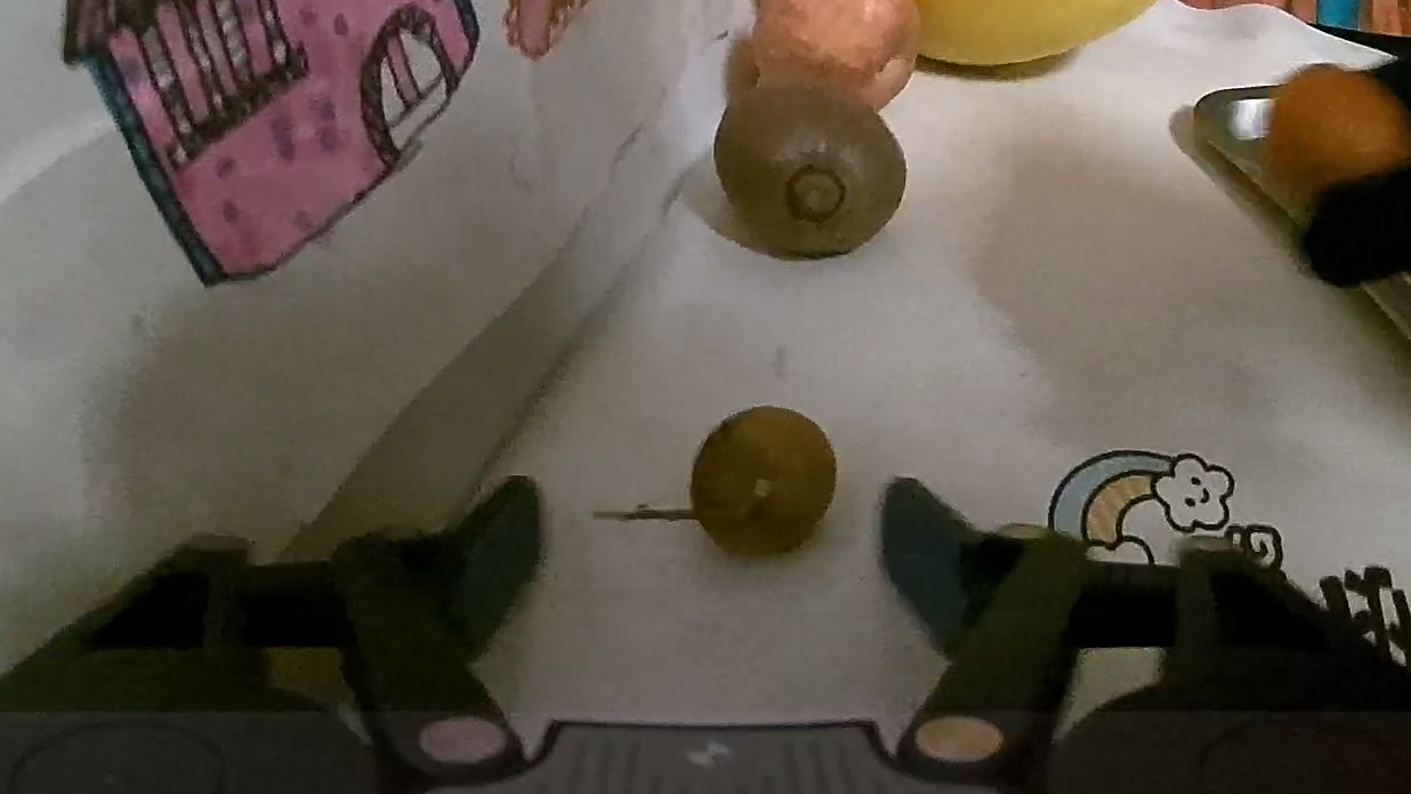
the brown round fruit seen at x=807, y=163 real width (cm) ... 5
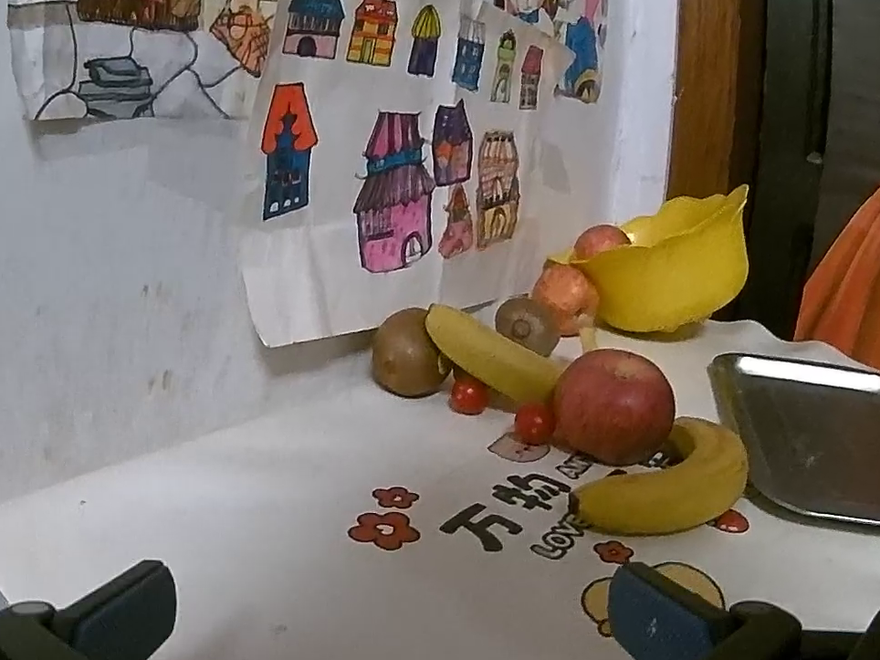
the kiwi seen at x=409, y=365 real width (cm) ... 4
